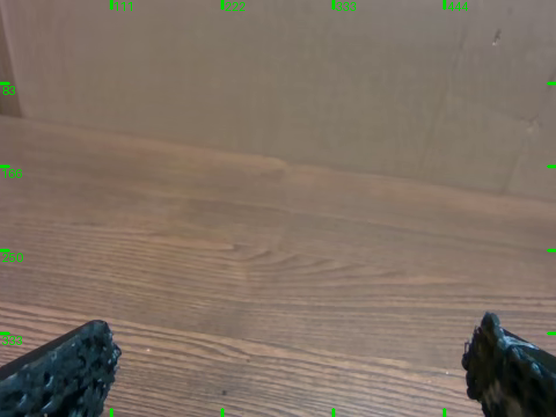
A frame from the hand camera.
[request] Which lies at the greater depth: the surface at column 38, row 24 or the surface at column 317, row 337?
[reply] surface at column 38, row 24
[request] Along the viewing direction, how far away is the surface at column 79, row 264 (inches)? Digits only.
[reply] 14.1
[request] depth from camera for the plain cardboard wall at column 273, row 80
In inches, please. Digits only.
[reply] 22.7
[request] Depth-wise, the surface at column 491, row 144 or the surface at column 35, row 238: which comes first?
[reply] surface at column 35, row 238
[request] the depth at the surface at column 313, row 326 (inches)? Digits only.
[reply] 12.6
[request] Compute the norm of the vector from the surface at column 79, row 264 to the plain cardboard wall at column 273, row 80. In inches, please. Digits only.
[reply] 14.8
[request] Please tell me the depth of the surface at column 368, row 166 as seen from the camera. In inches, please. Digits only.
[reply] 24.4
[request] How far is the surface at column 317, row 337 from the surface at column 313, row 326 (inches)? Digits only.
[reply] 0.5
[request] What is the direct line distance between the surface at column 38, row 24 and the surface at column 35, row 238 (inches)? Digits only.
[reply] 15.4
